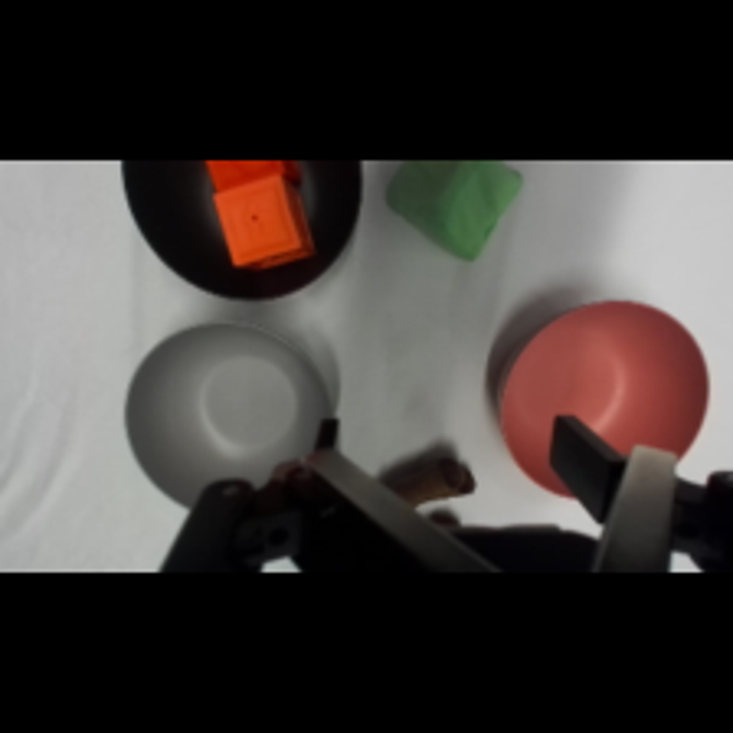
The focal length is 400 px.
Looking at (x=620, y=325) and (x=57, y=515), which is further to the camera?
(x=57, y=515)

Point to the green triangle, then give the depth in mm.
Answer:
(453, 201), 311 mm

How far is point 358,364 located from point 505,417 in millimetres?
147

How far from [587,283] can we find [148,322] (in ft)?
1.34

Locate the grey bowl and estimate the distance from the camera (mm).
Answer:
(227, 404), 382 mm

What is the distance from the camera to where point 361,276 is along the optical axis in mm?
362

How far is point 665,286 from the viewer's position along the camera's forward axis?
37.1cm

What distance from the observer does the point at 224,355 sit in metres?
0.37

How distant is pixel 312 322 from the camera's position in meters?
0.37

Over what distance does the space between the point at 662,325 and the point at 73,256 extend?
50.8 centimetres

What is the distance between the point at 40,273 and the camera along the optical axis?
355 mm

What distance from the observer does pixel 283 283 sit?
12.66 inches

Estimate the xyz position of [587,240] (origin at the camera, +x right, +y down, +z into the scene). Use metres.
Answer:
(0.200, -0.120, 0.361)

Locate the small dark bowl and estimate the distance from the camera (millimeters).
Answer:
[175, 227], 317 millimeters

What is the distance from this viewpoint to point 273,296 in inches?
12.05

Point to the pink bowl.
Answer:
(600,391)

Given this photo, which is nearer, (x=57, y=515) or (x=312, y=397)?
(x=312, y=397)

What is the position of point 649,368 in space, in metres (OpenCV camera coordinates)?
(0.256, -0.003, 0.360)

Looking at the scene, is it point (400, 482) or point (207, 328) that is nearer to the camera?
point (207, 328)

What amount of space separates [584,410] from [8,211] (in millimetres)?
557

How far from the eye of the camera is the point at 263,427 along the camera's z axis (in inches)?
15.26
